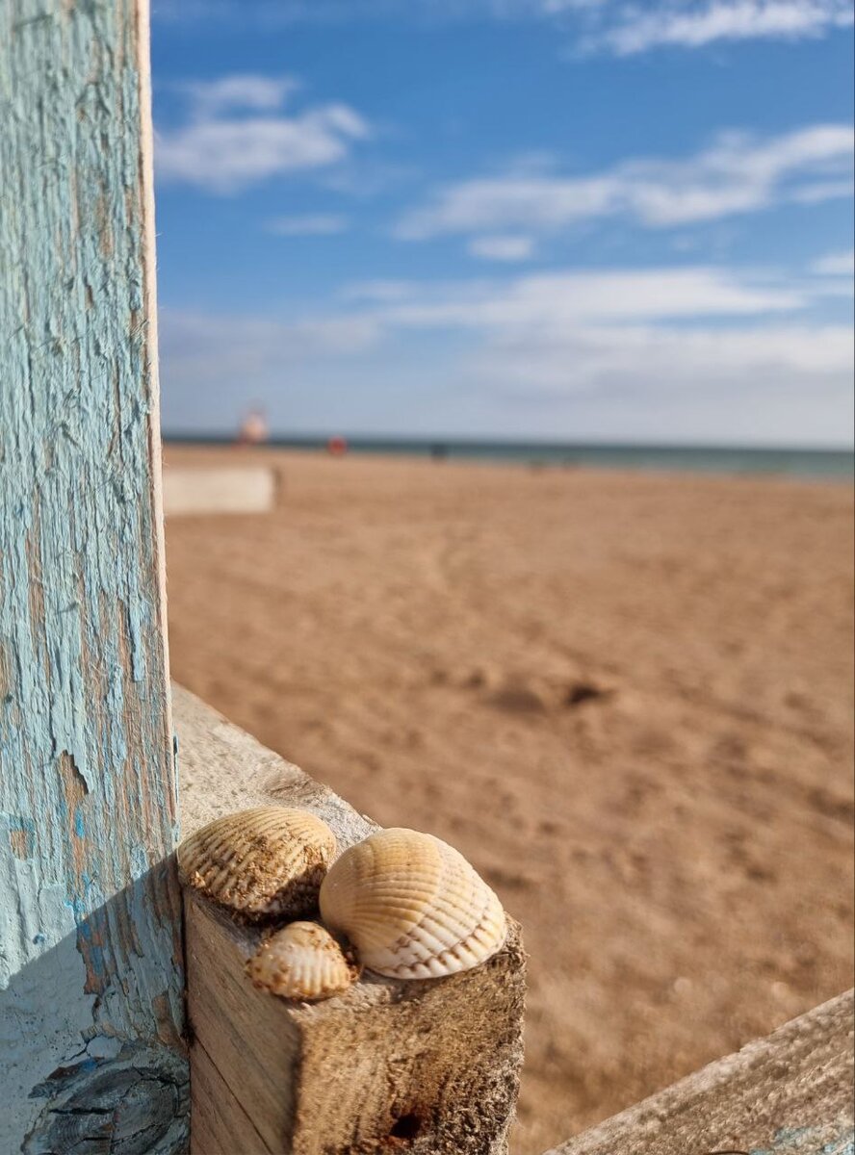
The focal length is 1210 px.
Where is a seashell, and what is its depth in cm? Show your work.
Location: (412, 907)
Edges: (327, 874), (503, 941)
Size in pixels = sqrt((503 - 327)^2 + (941 - 874)^2) = 188 px
Actual size: about 3.6 cm
Depth = focal length * actual size / size in pixels = 1210 * 3.6 / 188 = 23.2 cm
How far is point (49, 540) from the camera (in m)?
0.229
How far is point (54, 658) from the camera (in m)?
0.230
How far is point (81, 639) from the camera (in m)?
0.231
